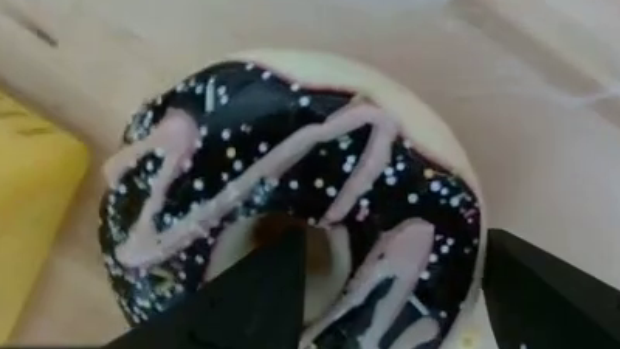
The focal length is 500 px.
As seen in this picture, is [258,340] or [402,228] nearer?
[258,340]

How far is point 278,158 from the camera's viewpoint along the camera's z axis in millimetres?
92

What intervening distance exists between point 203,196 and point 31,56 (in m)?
0.07

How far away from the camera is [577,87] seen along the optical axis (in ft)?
0.35

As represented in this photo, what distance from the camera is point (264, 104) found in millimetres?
92

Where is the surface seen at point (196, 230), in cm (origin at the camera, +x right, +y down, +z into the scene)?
(-2.1, 1.0, 9.7)

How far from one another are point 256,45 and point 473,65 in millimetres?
50

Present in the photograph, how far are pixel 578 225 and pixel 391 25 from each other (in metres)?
0.07

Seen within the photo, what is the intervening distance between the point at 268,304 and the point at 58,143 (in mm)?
75

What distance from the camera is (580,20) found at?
0.339ft

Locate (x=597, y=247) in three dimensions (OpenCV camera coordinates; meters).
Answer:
(0.070, 0.018, 0.117)

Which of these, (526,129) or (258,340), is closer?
(258,340)

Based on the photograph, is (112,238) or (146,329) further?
(112,238)

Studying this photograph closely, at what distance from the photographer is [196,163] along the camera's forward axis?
0.313ft

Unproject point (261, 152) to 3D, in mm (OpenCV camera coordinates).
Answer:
(-9, -4, 92)

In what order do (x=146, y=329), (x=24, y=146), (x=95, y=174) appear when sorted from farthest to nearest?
(x=95, y=174) > (x=24, y=146) > (x=146, y=329)

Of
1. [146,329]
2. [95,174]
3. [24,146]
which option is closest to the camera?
[146,329]

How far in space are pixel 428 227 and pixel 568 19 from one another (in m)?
0.06

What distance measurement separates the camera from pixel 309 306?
10.1 centimetres

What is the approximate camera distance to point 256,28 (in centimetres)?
11.7

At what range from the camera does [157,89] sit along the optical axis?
12.6 centimetres

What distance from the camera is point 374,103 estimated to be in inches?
3.60
